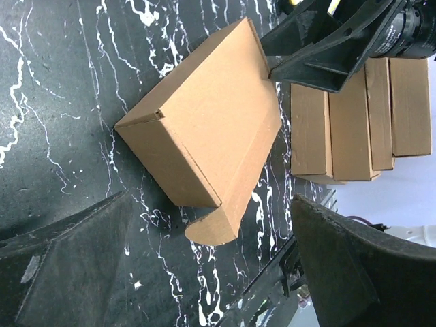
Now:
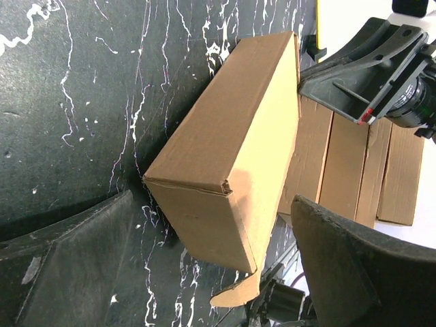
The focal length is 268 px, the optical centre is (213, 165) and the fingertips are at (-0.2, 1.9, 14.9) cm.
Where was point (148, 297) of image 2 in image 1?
[169, 277]
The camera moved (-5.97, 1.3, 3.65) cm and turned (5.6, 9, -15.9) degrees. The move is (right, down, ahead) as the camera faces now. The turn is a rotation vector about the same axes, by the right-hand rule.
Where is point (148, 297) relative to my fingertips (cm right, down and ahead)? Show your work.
Same point in image 1: (169, 277)
Lens distortion: small
Corrected for the turn = (169, 277) rotated by (-5.6, -9, 15.9) degrees = (85, 291)
Disparity in x = 85 - 148 = -63 px
Pixels from centre = 85 - 213 = -128 px
Depth = (focal length * move right - pixels from centre * move ahead) / disparity = (268 * (-5.97) - (-128) * 3.65) / (-63) = (-1599.96 - (-467.2)) / (-63) = -1132.76 / (-63) = 18.0 cm
Right of the camera = (x - centre x) * depth / focal length = (148 - 213) * 18.0 / 268 = -4.4 cm
Down from the camera = (y - centre y) * depth / focal length = (297 - 165) * 18.0 / 268 = 8.9 cm
Offset = (right, down, depth) - fingertips = (-4.4, 8.9, 18.0) - (-0.2, 1.9, 14.9) = (-4.2, 7.0, 3.1) cm
Between the fingers? no
